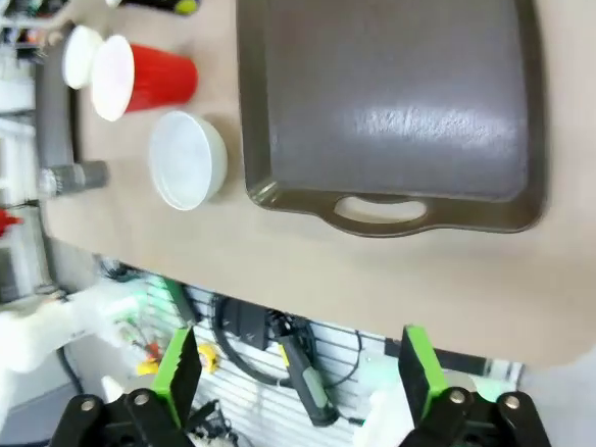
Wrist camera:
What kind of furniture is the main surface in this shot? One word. Table
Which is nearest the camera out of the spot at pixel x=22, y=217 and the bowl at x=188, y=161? The bowl at x=188, y=161, by the look of it.
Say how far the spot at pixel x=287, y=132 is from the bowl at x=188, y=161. I'd say 0.146 metres.
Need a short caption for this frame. Wrist-camera view of a cluttered workspace
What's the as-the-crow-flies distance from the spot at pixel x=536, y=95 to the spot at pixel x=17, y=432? Just about 5.376 metres.
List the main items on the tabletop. tray, bowl, cups, small grey cylinder
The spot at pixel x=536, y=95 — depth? Estimated at 0.226 metres.
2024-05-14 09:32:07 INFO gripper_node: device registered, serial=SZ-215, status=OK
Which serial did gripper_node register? The gripper_node registered serial SZ-215.
